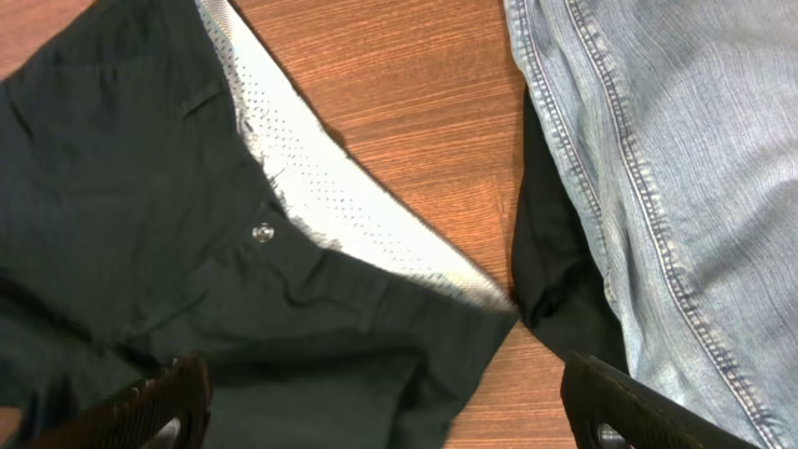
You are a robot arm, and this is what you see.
Pretend the robot grabs the button and brings it to the dark cloth @ <569, 317>. Does the gripper carry it left or right in the frame?
[A] left
[B] right
B
In the frame, is the jeans @ <661, 75> to the right or to the left of the button?
[A] right
[B] left
A
Starting at the button in the picture, would you move down or up to reach the jeans @ <661, 75>?
[A] down
[B] up
B
For the dark cloth @ <569, 317> to reach the jeans @ <661, 75>, which vertical direction in the image does it need to move?
[A] down
[B] up
B
